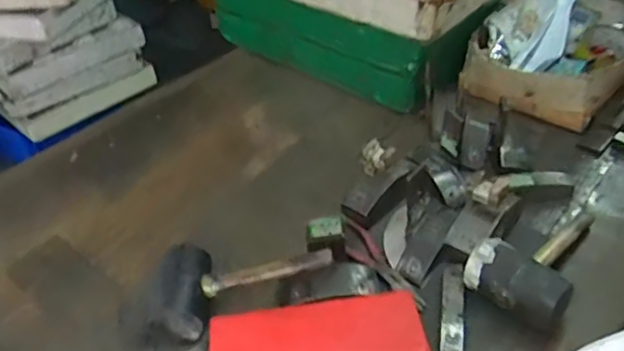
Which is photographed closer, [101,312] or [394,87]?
[101,312]

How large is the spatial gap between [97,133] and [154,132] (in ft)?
0.348

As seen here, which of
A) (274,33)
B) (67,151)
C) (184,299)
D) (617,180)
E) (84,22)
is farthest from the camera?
(84,22)

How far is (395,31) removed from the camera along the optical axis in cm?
101.1

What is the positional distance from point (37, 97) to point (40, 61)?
0.137 metres

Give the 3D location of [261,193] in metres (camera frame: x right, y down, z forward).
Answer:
(-0.073, 0.026, 0.830)

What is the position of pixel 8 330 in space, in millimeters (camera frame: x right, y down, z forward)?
(-406, 207, 764)

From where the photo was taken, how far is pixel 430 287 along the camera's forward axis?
30.08 inches

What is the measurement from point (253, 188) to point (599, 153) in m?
0.608

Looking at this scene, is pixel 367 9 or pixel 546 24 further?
pixel 546 24

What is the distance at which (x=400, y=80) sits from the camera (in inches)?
42.38

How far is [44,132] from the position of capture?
2250mm

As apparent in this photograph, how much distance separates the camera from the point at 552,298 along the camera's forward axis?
2.206 ft

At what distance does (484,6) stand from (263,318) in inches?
31.61

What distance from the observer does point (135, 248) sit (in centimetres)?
83.3

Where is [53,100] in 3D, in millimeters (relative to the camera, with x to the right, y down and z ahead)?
(-1014, -293, 2241)

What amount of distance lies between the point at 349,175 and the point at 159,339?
14.53 inches

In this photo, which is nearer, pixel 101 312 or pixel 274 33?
pixel 101 312

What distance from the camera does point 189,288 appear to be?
2.355ft

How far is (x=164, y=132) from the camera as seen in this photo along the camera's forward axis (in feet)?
3.689

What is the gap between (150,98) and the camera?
1.124m

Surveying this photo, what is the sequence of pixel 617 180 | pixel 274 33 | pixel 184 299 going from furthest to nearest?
pixel 274 33 → pixel 617 180 → pixel 184 299

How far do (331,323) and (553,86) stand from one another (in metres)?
0.617
